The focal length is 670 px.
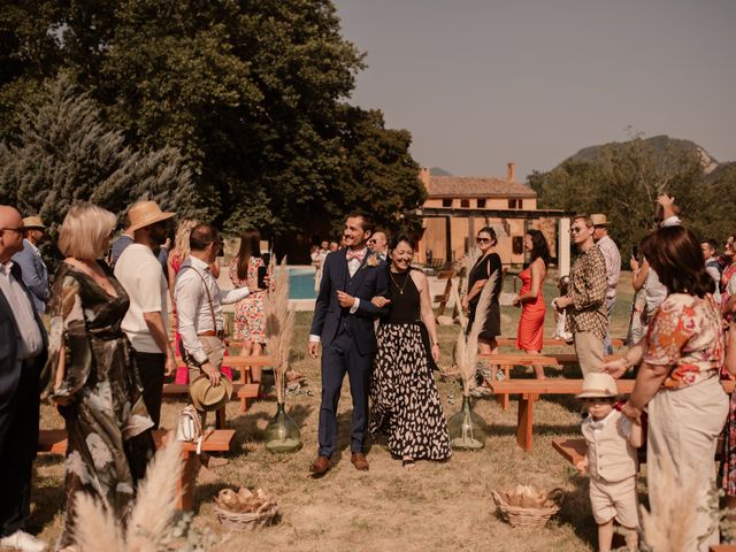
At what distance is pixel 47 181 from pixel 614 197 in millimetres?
32228

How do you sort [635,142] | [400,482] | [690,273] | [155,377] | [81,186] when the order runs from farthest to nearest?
[635,142] > [81,186] > [400,482] > [155,377] > [690,273]

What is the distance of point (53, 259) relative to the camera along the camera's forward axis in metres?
19.9

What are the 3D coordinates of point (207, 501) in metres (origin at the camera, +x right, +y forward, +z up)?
(-1.17, 4.93, -1.65)

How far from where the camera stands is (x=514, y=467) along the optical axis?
572 cm

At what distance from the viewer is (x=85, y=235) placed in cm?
367

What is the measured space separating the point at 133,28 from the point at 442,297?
1704 centimetres

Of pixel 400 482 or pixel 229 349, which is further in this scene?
pixel 229 349

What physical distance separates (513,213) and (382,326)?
2049 centimetres

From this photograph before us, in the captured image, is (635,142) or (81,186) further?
(635,142)

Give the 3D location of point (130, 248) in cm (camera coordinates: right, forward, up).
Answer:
(-155, 439, 18)

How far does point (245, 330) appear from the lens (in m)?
8.38

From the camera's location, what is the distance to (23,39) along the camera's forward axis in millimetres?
24984

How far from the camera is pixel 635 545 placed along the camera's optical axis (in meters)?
3.64

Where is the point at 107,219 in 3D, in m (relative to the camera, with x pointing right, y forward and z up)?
(-1.46, 3.79, 0.32)

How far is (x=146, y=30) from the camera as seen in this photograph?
2406cm

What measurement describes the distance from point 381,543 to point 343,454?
1.78 meters

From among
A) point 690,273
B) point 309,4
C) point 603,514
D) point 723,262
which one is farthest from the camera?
point 309,4

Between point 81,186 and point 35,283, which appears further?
point 81,186

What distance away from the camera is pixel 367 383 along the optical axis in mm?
5637

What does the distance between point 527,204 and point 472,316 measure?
64.0 m

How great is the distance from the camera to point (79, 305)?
3639 mm

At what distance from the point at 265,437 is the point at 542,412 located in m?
3.20
